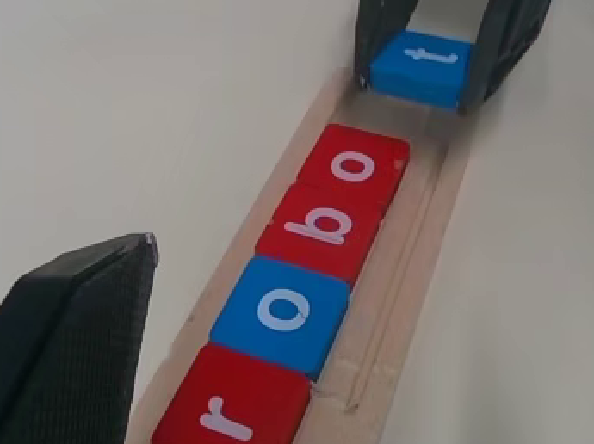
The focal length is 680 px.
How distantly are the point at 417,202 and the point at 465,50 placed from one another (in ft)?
0.174

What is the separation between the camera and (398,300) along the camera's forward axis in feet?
0.654

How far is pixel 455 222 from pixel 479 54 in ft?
0.181

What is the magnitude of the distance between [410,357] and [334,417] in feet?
0.097

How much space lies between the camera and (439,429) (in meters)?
0.177

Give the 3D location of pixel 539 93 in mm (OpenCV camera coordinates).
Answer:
(96, -51, 261)

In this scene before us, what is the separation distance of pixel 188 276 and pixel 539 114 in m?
0.147

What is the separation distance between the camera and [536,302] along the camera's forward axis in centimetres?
19.9

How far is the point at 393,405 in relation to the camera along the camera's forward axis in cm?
18.3

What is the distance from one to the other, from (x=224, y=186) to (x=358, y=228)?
0.051 metres

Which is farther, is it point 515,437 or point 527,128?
point 527,128

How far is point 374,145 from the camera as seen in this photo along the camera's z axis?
225 millimetres

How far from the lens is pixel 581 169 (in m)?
0.236

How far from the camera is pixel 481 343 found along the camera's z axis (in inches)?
7.54

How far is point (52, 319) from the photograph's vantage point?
0.072m

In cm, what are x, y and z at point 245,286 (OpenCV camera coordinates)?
(-1.4, 1.7, 18.6)

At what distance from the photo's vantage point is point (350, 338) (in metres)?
0.192

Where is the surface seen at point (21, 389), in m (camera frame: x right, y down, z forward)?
(-0.026, 0.016, 0.066)

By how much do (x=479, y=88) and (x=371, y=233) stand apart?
5.9cm
